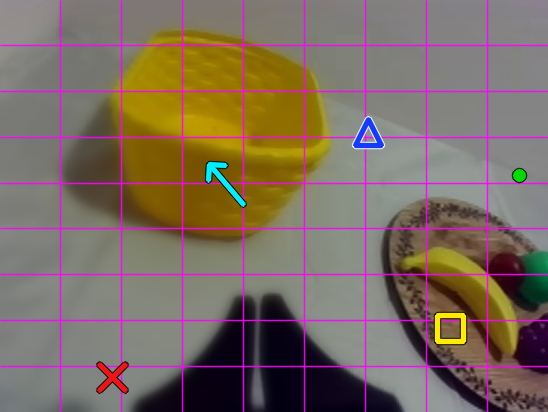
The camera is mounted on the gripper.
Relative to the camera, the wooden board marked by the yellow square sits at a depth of 37.5 centimetres.
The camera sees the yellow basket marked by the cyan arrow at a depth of 31.2 centimetres.
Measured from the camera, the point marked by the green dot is 72.4 centimetres away.
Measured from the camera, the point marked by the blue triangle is 65.4 centimetres away.
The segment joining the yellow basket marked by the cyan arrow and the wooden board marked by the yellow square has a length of 27.4 centimetres.
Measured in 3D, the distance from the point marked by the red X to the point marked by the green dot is 77.0 centimetres.
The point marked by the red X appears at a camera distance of 26.0 centimetres.
